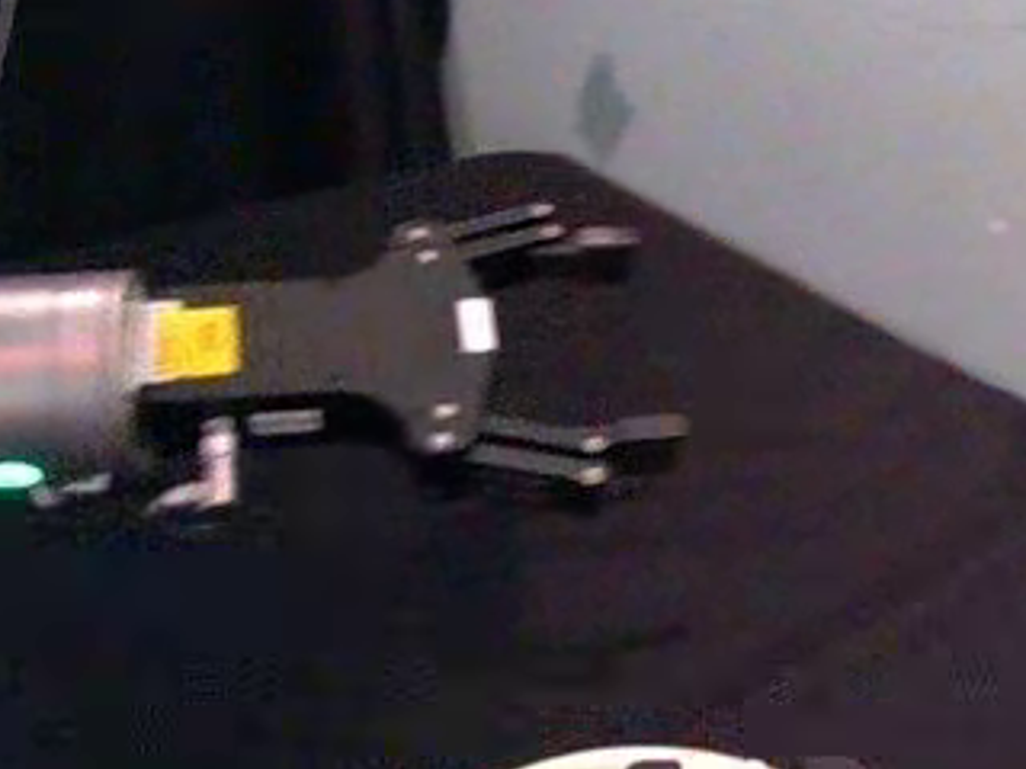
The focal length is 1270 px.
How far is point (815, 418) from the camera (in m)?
0.575
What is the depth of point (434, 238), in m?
0.388
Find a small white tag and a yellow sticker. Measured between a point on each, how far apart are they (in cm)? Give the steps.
Small white tag: pixel (476, 315), depth: about 37.0 cm
Yellow sticker: pixel (197, 341), depth: about 35.2 cm
Difference in the image plane: about 7.5 cm
Depth difference = 37.0 - 35.2 = 1.8 cm
Straight-line distance = sqrt(difference in the image plane^2 + depth difference^2) = sqrt(7.5^2 + 1.8^2) = 7.7 cm
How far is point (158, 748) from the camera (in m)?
0.408
